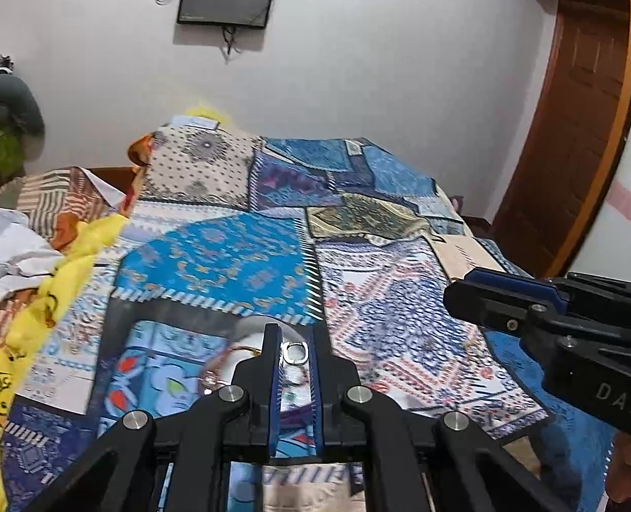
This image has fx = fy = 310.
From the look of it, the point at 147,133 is 50 in from the camera.
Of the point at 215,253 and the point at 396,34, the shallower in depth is the point at 215,253.
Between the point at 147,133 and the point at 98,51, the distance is 20 in.
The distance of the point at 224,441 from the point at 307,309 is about 10 in.
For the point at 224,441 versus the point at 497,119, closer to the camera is the point at 224,441.
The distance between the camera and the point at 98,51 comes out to 37 in.
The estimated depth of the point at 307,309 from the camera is 13 in.
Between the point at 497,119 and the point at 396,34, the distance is 37 in.
